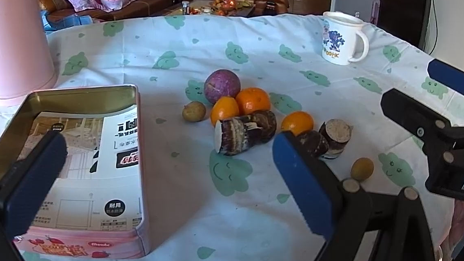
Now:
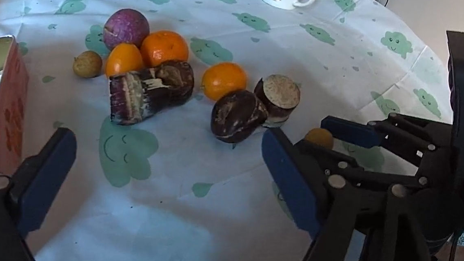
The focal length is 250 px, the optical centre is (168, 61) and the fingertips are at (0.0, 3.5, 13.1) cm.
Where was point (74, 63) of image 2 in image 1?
[184, 110]
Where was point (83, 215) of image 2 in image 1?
[200, 215]
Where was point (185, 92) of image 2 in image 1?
[270, 133]
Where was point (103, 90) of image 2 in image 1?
[208, 131]
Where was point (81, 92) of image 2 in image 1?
[189, 131]
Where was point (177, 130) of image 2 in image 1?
[264, 159]
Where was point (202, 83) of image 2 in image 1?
[281, 126]
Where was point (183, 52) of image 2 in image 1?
[267, 104]
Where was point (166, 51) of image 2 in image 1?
[255, 103]
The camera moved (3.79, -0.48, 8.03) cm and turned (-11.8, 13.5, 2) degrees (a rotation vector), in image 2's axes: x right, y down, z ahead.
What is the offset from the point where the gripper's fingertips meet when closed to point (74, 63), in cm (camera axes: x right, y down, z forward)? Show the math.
Same point in image 1: (184, 110)
Lens distortion: too large to triangulate
Depth by eye ~ 23.0 cm
Right of the camera ~ -9.1 cm
Down from the camera ~ 0.1 cm
Offset = (right, down, depth) - fingertips = (-9.1, 0.1, 23.0) - (0.0, 3.5, 13.1) = (-9.1, -3.4, 9.9) cm
Between the fingers? no
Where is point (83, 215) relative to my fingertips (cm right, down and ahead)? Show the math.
Same point in image 1: (200, 215)
Lens distortion: large, but it has little effect on this depth
With the camera's turn undone = (200, 215) rotated by (11.8, -13.5, -2) degrees = (144, 151)
Parallax in y = 151 - 215 = -64 px
Pixels from centre = 151 - 61 = 90 px
Depth = (focal length * move down - pixels from centre * move ahead) / parallax = (250 * (-0.48) - 90 * 8.03) / (-64) = (-120 - 722.7) / (-64) = -842.7 / (-64) = 13.2 cm
Right of the camera ~ -5.4 cm
Down from the camera ~ 9.8 cm
Offset = (right, down, depth) - fingertips = (-5.4, 9.8, 13.2) - (0.0, 3.5, 13.1) = (-5.4, 6.3, 0.1) cm
Between the fingers? no
